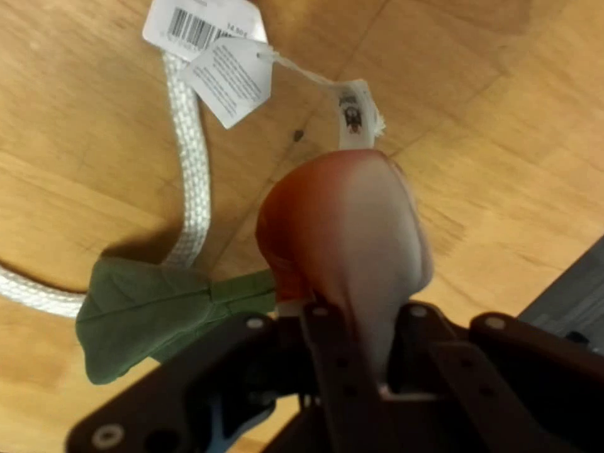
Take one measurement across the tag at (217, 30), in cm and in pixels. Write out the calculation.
True size: about 5.3 cm
Opposite edges: (143, 30), (265, 30)
Size in pixels = 265 - 143 = 122 px
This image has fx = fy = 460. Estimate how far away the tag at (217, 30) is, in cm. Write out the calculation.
Depth = focal length * true size / size in pixels = 460 * 5.3 / 122 = 20.0 cm
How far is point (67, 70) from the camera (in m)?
0.201
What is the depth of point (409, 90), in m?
0.235
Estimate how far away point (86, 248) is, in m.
0.249
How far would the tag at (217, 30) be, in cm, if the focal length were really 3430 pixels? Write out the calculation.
Depth = focal length * true size / size in pixels = 3430 * 5.3 / 122 = 149.0 cm
